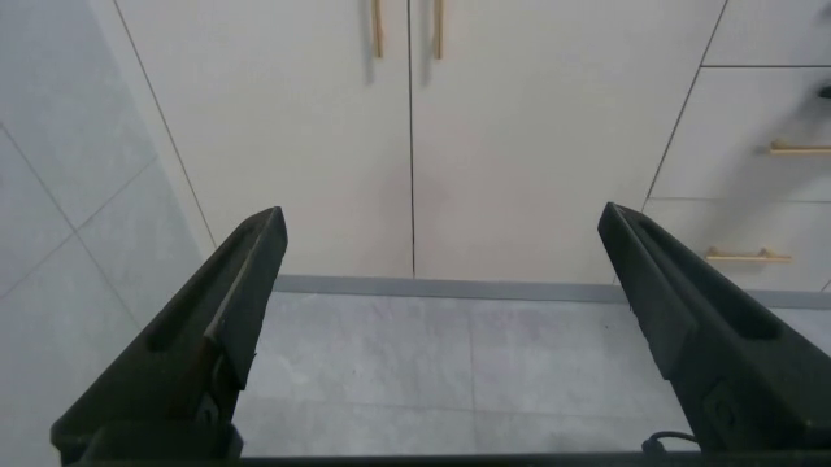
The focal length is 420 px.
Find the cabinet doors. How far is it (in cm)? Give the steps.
Location: (545, 130)
Edge pixels: (414, 142), (666, 142)
Size in pixels = 666 - 414 = 252 px
Actual size ~ 42.2 cm
Distance = focal length * actual size / size in pixels = 420 * 42.2 / 252 = 70.3 cm
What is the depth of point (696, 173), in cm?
74.3
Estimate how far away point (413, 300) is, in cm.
102.9
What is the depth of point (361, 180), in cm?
77.2
